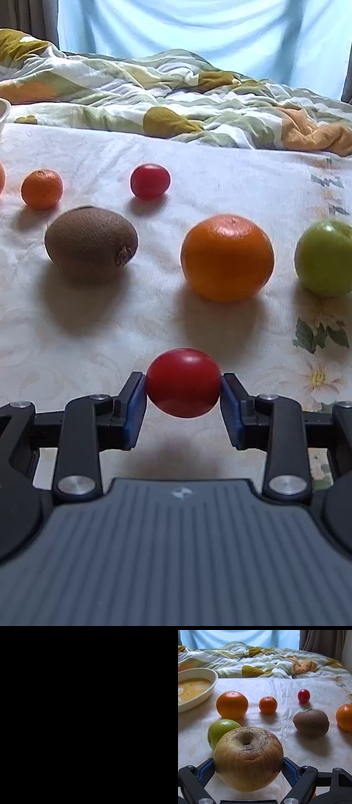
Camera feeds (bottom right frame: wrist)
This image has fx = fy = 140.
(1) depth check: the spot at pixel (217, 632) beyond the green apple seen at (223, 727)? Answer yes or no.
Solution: yes
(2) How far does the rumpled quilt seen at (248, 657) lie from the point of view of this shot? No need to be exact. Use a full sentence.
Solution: The depth of the rumpled quilt seen at (248, 657) is 1.05 m.
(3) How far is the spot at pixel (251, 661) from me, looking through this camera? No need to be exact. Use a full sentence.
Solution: The range from the camera to the spot at pixel (251, 661) is 0.97 m.
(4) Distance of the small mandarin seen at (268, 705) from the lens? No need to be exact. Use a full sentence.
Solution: The small mandarin seen at (268, 705) has a depth from the camera of 0.27 m.
